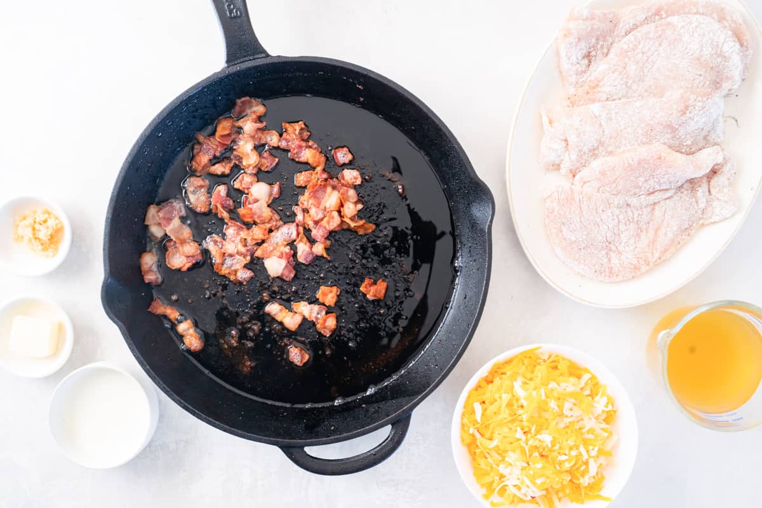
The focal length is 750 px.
Q: What is the direct line distance between the small white bowl at (102, 416) and the raw chicken breast at (636, 213)? Roughly is fine. Say it as you would aloud.
A: forty-eight centimetres
Q: Work out how far the raw chicken breast at (636, 213) is from the camera's viewpoint. Roughly is fine. Say it as you would aloud.
A: sixty-three centimetres
Q: In three-dimensional space, how far apart are the minced garlic at (39, 232) and the pat of butter at (33, 336)? Roughly is fine. Say it as you would aloud.
A: nine centimetres
Q: Range to the minced garlic at (39, 232)? Roughly is fine. Say it as you would aloud.
A: sixty-three centimetres
Q: In this picture, how far from the camera is the small white bowl at (102, 416)? Roughly is fine. Say it as you would aloud.
A: sixty-four centimetres
Q: Distance from camera to the pat of butter at (33, 336): does it exceed 90 centimetres?
A: no
Q: What distance separates point (427, 243) from the camera? Roughly is fine. Say it as you would aloud.
A: sixty-five centimetres
Q: What distance separates point (429, 46) from point (637, 207)? Roughly is fine. Say it as you would aloud.
A: twenty-three centimetres
